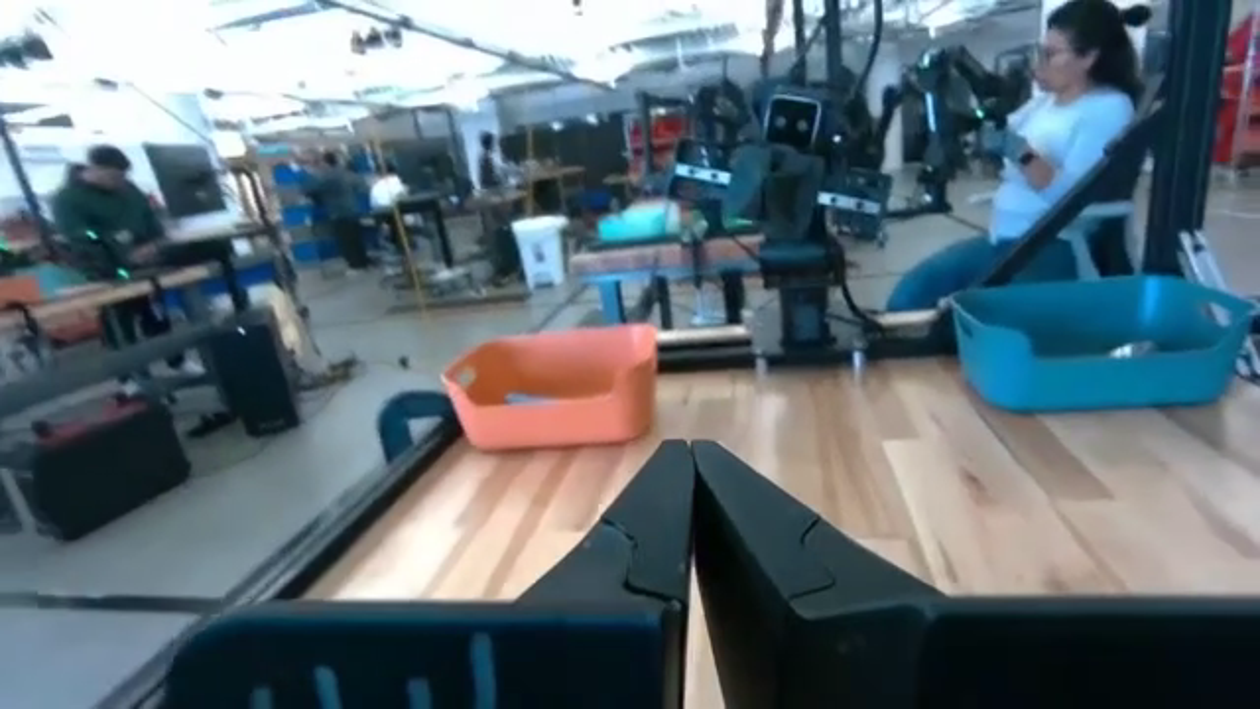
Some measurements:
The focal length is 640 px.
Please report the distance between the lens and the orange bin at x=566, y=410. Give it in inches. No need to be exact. Its depth is about 23 in.
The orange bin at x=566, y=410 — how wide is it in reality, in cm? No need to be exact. 19 cm, roughly.
